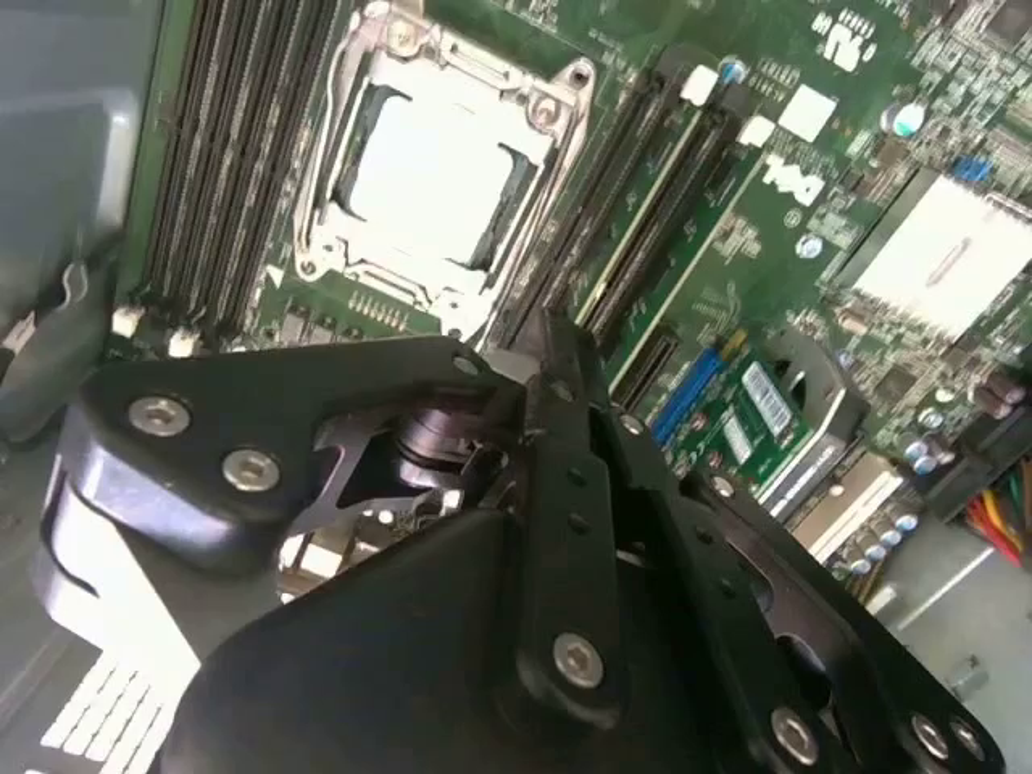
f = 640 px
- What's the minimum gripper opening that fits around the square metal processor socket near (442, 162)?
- Around 7.6 cm, I'd say.
